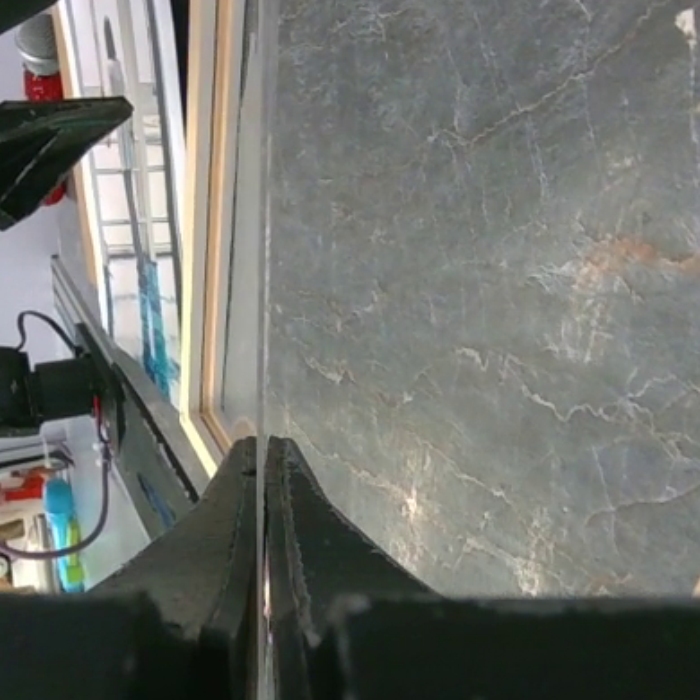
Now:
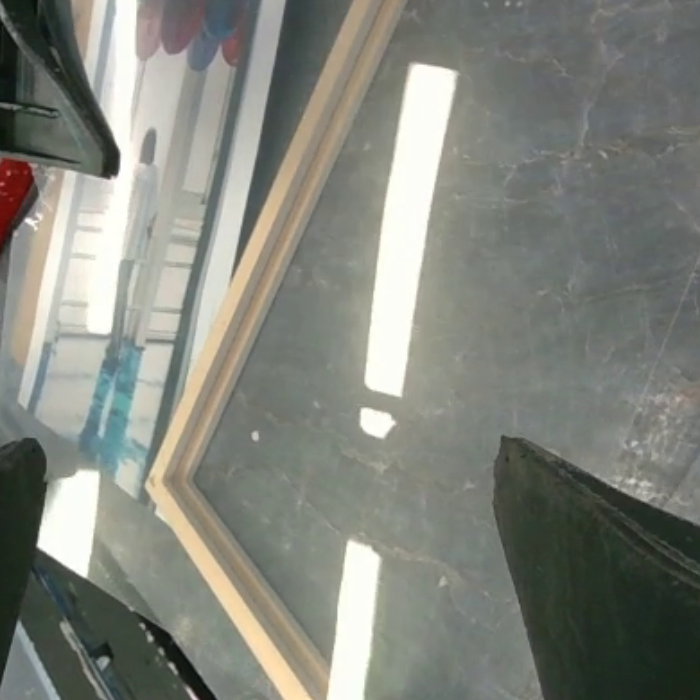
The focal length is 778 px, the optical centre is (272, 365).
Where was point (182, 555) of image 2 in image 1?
hidden
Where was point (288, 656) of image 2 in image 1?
hidden
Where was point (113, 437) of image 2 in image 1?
[160, 357]
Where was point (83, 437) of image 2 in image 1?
[145, 358]
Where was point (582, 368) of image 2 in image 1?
[484, 238]
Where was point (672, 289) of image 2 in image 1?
[560, 105]
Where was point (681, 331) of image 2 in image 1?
[576, 167]
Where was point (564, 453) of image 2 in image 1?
[481, 353]
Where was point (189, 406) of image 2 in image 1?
[196, 322]
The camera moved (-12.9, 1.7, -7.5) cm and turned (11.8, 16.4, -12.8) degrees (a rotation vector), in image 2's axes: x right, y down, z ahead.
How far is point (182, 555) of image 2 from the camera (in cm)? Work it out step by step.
Match in image 1: hidden, so can't triangulate
Depth ≈ 50.8 cm
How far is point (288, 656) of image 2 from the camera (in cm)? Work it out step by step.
Match in image 1: hidden, so can't triangulate
Depth ≈ 39.8 cm
